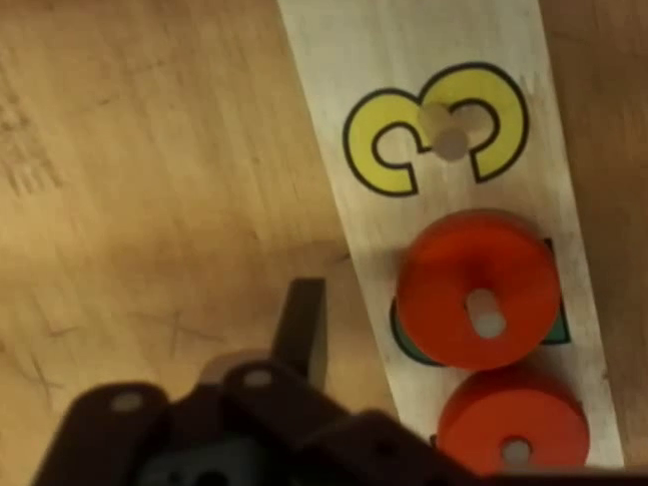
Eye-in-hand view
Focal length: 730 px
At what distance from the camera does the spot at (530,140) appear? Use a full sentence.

The camera sees the spot at (530,140) at a depth of 6.7 inches.

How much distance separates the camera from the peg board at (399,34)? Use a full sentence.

In this image, the depth of the peg board at (399,34) is roughly 6.4 inches.

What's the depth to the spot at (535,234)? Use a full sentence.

Looking through the camera, the spot at (535,234) is about 6.8 inches away.

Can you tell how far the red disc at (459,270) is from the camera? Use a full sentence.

The red disc at (459,270) lies at roughly 6.7 inches from the camera.

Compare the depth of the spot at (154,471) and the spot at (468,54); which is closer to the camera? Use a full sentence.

In this photo, of the spot at (154,471) and the spot at (468,54), the one closer to the camera is the spot at (154,471).

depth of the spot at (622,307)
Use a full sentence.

The spot at (622,307) has a depth from the camera of 7.3 inches.

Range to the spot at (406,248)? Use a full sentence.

The range from the camera to the spot at (406,248) is 7.2 inches.

